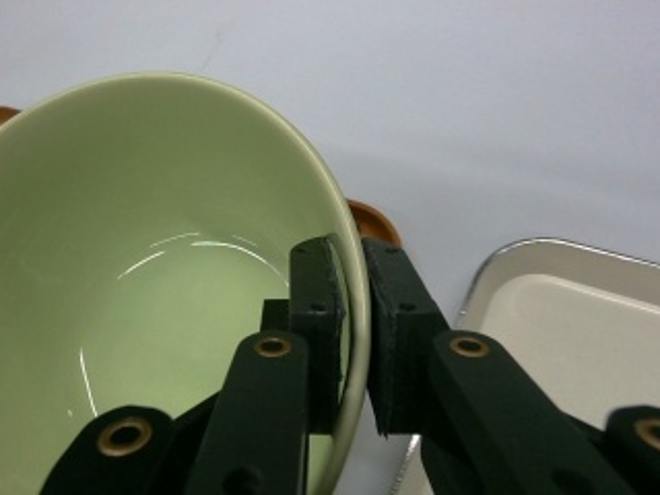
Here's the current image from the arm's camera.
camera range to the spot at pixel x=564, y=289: 195 millimetres
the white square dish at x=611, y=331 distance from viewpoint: 183 millimetres
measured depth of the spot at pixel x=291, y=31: 334 millimetres
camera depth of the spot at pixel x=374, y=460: 174 millimetres
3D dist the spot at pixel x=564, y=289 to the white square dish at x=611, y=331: 23 millimetres
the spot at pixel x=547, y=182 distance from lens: 223 millimetres
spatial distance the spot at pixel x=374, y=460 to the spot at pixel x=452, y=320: 66 millimetres
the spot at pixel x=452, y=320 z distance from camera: 197 millimetres
